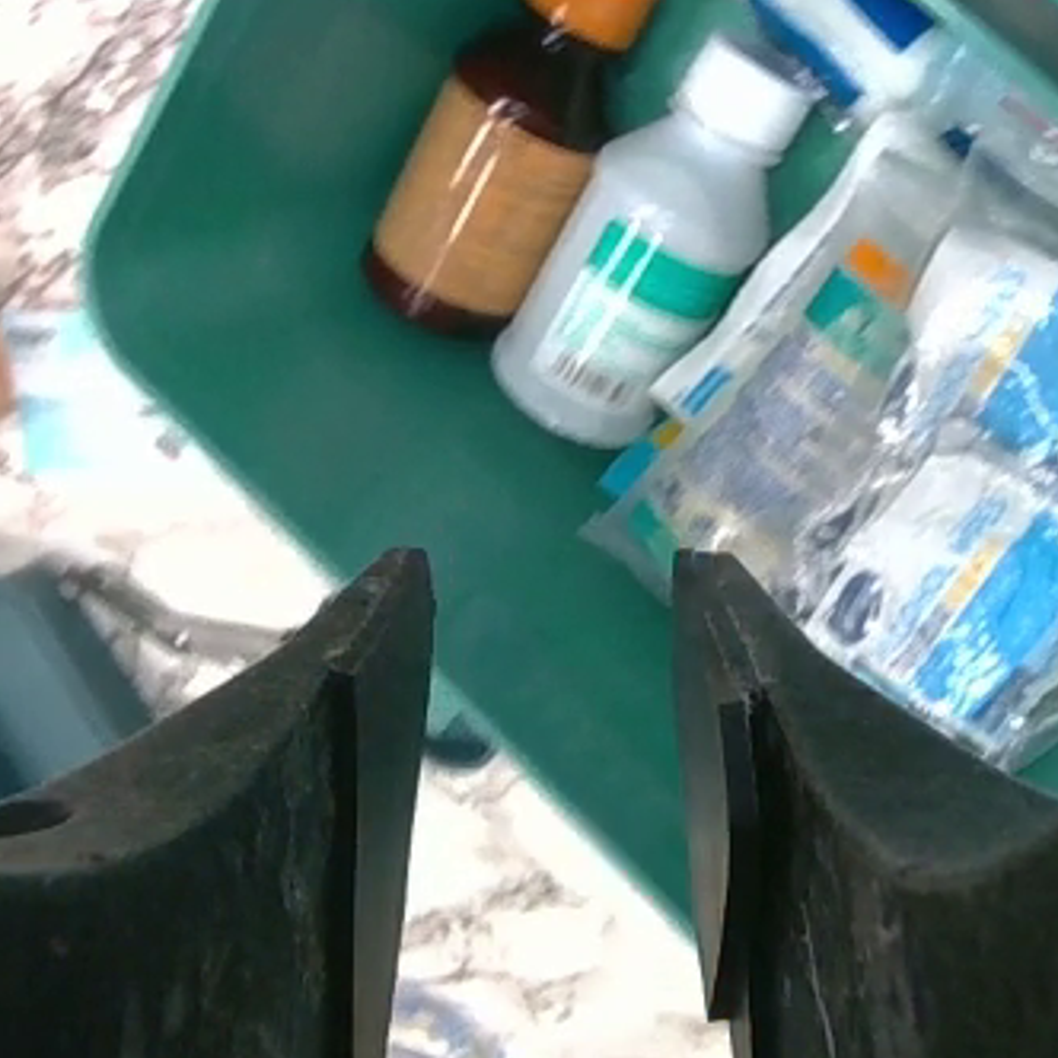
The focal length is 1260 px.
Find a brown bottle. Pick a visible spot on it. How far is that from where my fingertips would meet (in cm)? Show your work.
Where the fingertips would meet: pixel (550, 571), depth ≈ 14.9 cm
Brown bottle: pixel (514, 132), depth ≈ 29.6 cm
Forward = object depth - fingertip depth = 29.6 - 14.9 = 14.7 cm
Right of the fingertips ≈ -1.5 cm
Down from the fingertips ≈ -8.5 cm
Distance = √(forward² + right² + down²) = √(14.7² + (-1.5)² + (-8.5)²) = 17.0 cm
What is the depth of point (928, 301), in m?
0.236
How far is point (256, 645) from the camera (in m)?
0.435
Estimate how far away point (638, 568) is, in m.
0.295
